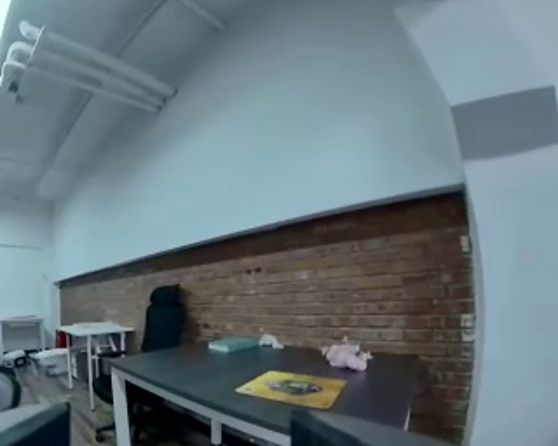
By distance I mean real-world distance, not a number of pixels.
- line length pixel (279, 169) to pixel (203, 286): 3 feet
- closer one (pixel (93, 302), pixel (279, 169)): pixel (279, 169)
- pixel (323, 74) observed depth: 5 feet
- line length pixel (271, 248) to pixel (323, 74): 3 feet
- front-most of pixel (271, 248), pixel (189, 168): pixel (271, 248)
